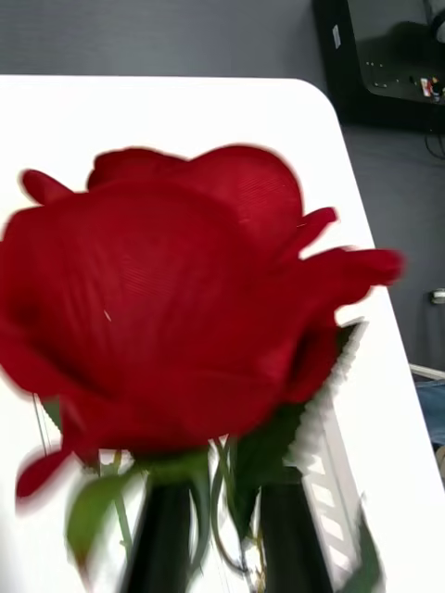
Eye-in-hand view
[INFO] the spot at x=413, y=22 to the spot at x=79, y=137 straight line (metres): 1.68
[INFO] the spot at x=413, y=22 distance from lens (metres): 1.41
[INFO] distance from the spot at x=102, y=42 to the spot at x=402, y=208 (metres): 1.27
[INFO] the spot at x=410, y=116 range from camera (metres): 1.43
[INFO] camera-to-spot at x=265, y=95 distance (metres): 0.41
